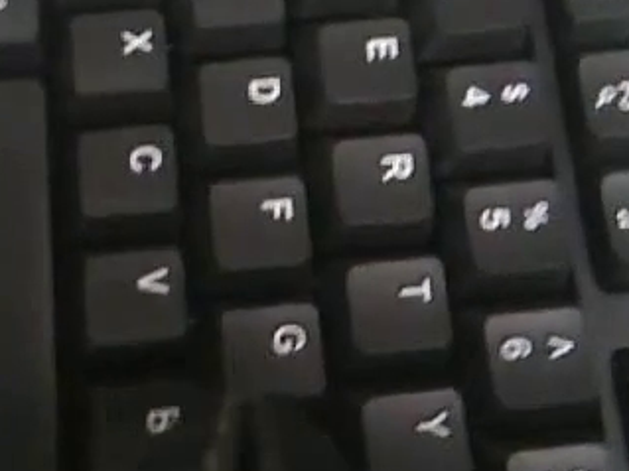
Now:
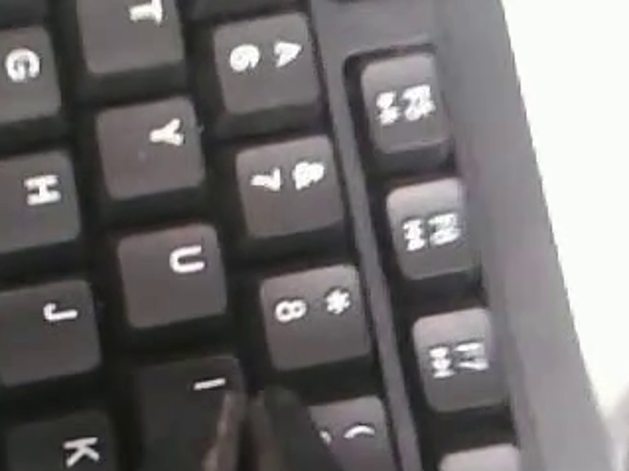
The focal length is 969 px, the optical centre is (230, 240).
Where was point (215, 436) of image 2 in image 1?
on the gripper
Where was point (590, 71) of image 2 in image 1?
out of view
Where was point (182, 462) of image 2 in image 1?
on the gripper
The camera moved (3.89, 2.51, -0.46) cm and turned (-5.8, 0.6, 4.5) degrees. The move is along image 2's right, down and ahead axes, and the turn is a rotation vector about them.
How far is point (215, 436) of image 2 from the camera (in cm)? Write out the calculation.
Same point in image 1: it moves with the camera, so can't triangulate
Estimated depth ~ 10.1 cm
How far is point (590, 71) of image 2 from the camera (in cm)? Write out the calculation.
Same point in image 1: out of view, so can't triangulate
Estimated depth ~ 17.7 cm
